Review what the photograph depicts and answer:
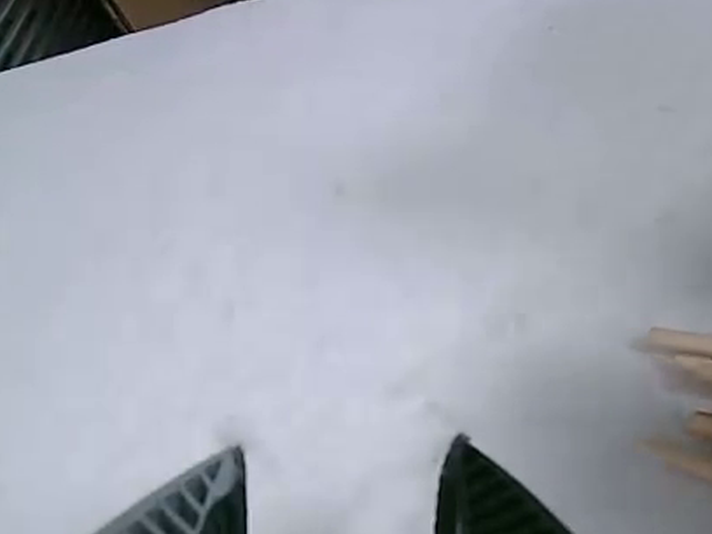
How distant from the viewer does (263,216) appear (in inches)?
11.47

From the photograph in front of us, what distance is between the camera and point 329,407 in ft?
0.74

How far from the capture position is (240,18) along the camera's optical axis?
389mm

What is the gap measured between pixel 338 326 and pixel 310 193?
0.213 feet

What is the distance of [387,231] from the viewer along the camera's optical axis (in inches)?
10.46

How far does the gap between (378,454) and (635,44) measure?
16.9 centimetres

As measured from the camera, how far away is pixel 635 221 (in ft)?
0.77

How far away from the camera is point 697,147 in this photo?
24.4cm

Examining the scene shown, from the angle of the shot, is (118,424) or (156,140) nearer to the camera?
(118,424)

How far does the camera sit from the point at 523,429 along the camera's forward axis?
20.3cm

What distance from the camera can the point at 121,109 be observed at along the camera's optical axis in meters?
0.37

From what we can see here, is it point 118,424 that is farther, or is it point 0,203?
point 0,203

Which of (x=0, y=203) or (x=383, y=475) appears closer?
(x=383, y=475)

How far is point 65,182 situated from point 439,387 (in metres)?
0.21

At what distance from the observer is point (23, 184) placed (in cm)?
36.1

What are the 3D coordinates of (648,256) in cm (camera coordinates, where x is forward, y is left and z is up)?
(22.5, -8.0, 0.3)

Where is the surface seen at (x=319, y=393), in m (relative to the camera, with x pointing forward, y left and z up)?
(0.231, 0.011, -0.037)

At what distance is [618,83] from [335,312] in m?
0.12

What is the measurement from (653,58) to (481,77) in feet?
0.19

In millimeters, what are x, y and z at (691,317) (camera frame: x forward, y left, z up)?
(209, -85, -13)

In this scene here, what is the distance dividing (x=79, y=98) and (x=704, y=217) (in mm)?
295
